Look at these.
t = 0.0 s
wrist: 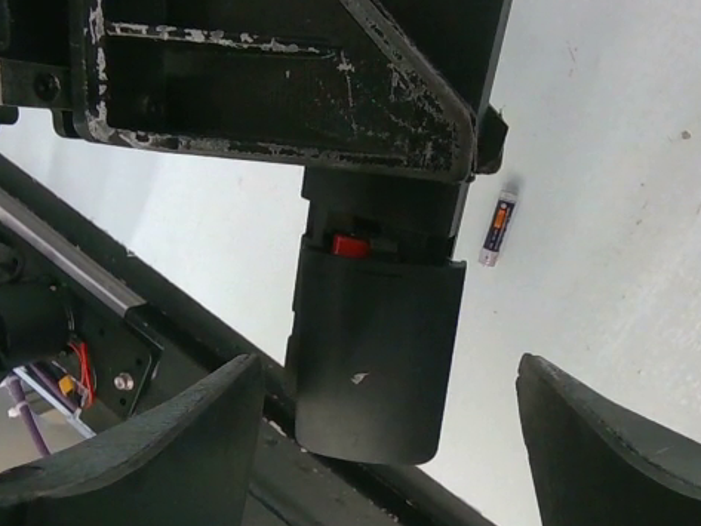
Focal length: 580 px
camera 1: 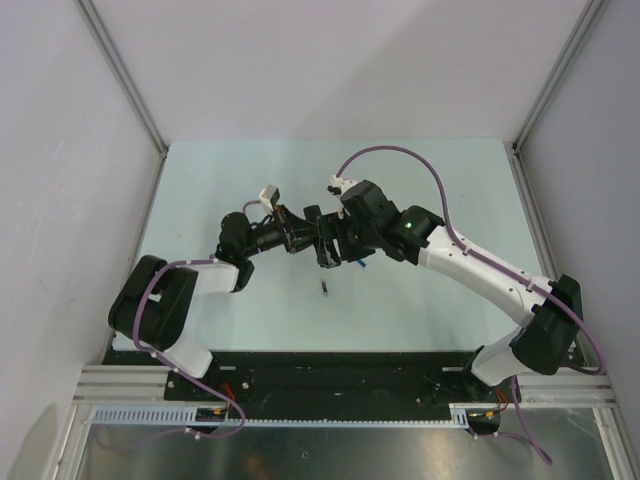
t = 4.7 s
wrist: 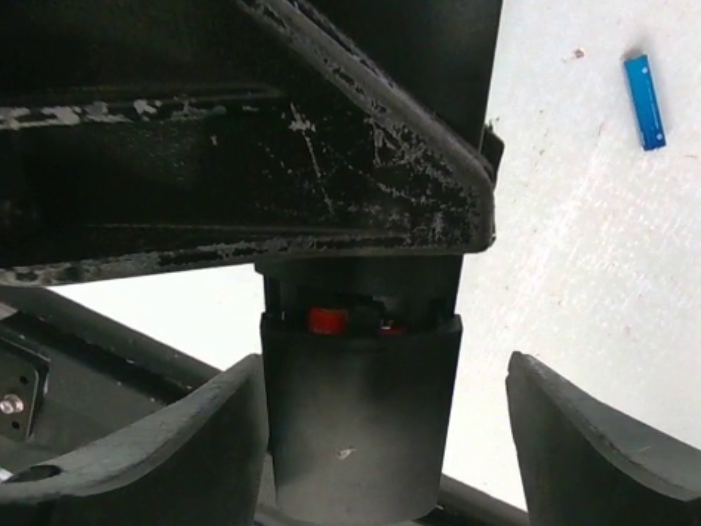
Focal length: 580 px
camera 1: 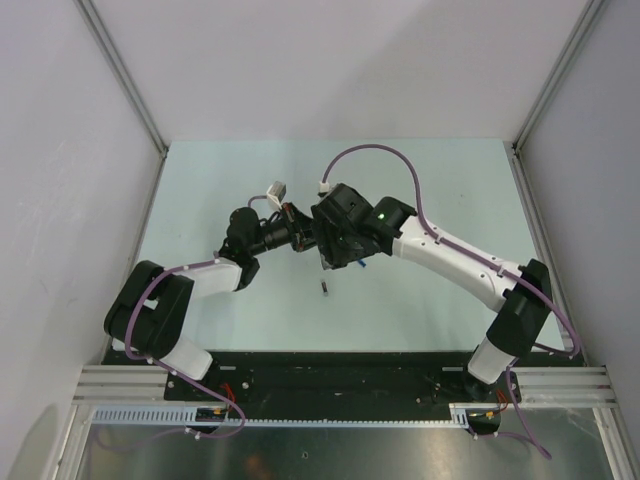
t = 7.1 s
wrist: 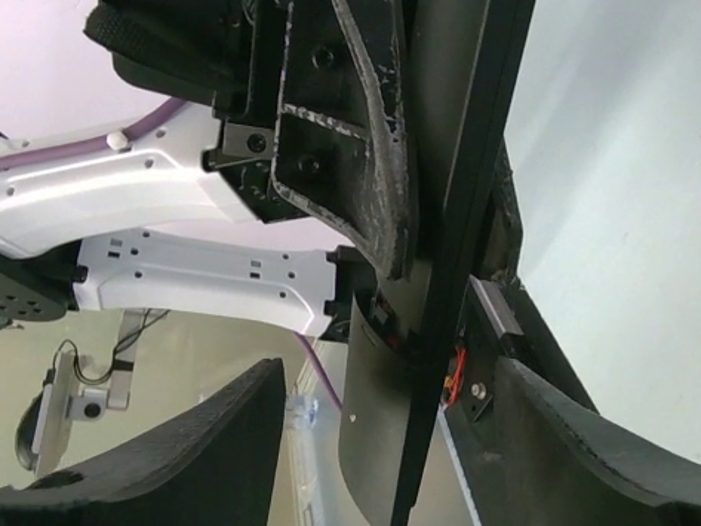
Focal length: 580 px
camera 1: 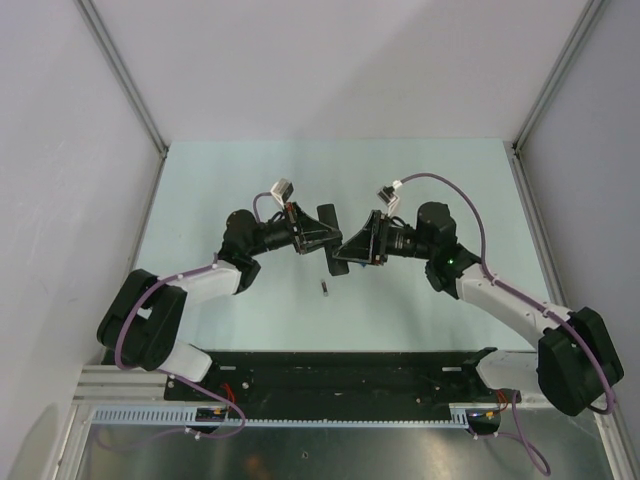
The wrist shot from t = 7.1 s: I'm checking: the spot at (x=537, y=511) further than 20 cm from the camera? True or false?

False

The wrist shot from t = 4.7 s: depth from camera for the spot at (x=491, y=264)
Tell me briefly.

I'd say 31.0 cm.

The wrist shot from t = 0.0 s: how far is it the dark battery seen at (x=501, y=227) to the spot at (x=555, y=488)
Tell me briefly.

That's roughly 22.1 cm.

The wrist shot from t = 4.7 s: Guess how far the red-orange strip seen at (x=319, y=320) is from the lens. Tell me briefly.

The depth is 10.8 cm.

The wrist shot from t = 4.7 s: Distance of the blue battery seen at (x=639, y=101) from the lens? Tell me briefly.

26.3 cm, roughly.

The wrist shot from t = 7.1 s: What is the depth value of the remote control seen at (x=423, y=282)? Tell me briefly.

That's 11.8 cm.

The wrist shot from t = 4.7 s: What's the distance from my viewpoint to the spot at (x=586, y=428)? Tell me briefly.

Roughly 9.1 cm.

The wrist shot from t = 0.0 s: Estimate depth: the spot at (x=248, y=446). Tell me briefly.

Estimated at 13.5 cm.

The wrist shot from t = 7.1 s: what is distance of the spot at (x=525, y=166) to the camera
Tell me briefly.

The camera is 52.2 cm from the spot at (x=525, y=166).

